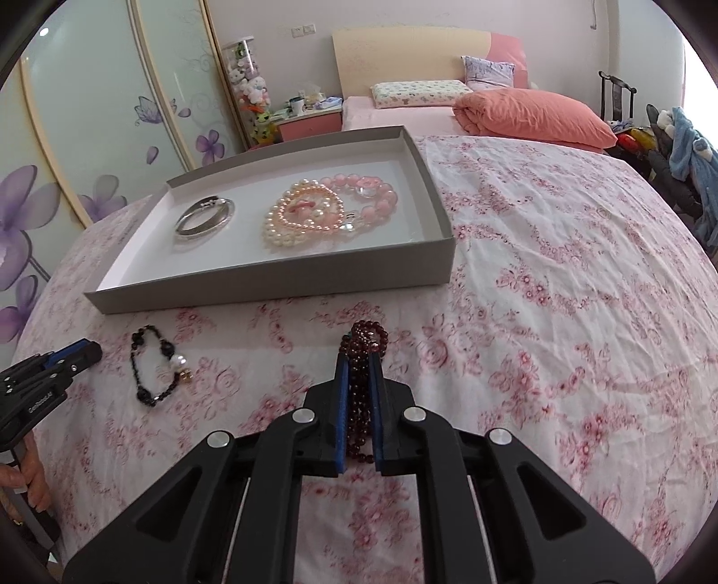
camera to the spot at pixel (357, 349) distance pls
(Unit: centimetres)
Roughly 12.6cm.
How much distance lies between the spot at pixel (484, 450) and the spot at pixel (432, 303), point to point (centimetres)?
The distance is about 9.8cm.
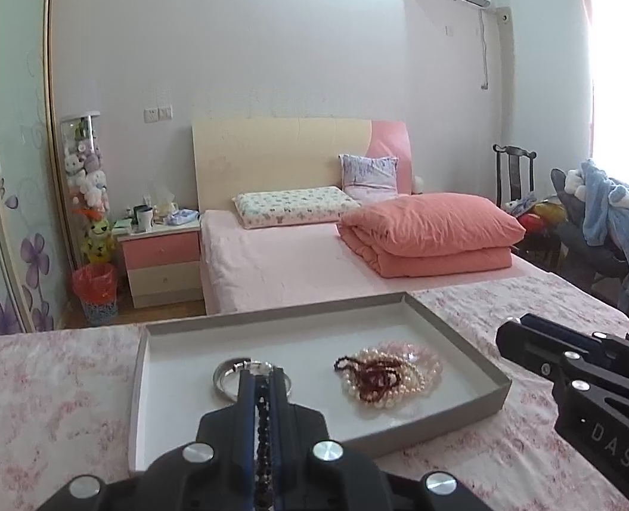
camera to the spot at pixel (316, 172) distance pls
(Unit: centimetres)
Roughly 234.7cm.
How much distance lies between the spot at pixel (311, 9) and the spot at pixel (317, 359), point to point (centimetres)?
The distance is about 245.4cm.
